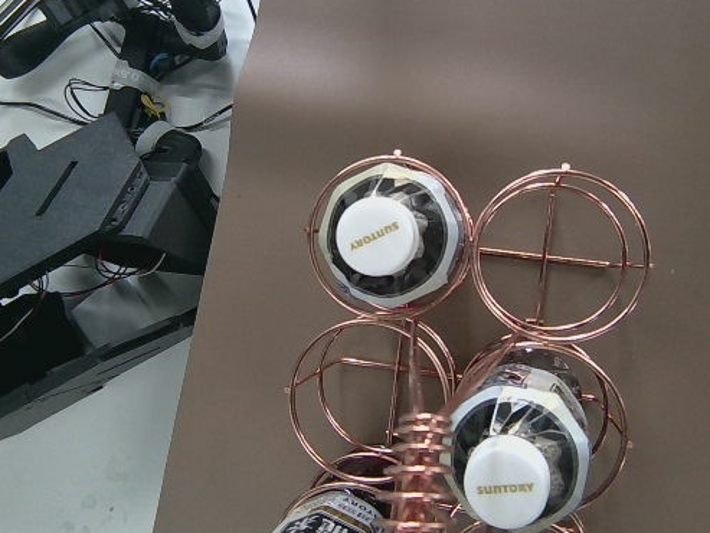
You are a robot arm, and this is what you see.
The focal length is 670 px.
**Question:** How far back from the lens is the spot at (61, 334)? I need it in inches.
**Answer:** The camera is 23.4 inches from the spot at (61, 334).

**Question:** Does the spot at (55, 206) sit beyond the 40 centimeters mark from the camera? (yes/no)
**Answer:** yes

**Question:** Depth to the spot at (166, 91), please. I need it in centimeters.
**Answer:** It's about 61.3 centimeters away.

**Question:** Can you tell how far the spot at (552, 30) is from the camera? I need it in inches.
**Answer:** 17.5 inches from the camera.

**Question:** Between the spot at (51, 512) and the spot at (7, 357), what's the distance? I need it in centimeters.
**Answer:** Just about 17.5 centimeters.

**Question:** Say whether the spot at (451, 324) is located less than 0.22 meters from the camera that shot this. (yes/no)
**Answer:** no

